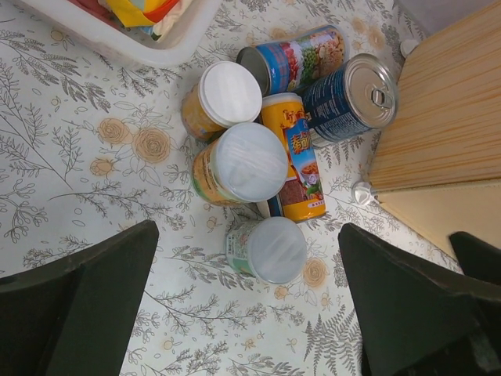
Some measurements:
side shift to align with the orange-yellow can at pixel <300, 201>: right by 6 cm
end effector to the white basket at pixel <133, 50> axial: 14 cm
L/R of the white basket at pixel <133, 50> w.r.t. gripper: left
left/right shift for the short pale-lidded can at pixel <354, 101>: right by 11 cm
remaining fingertip advance to the orange-yellow can at pixel <300, 201>: 12 cm
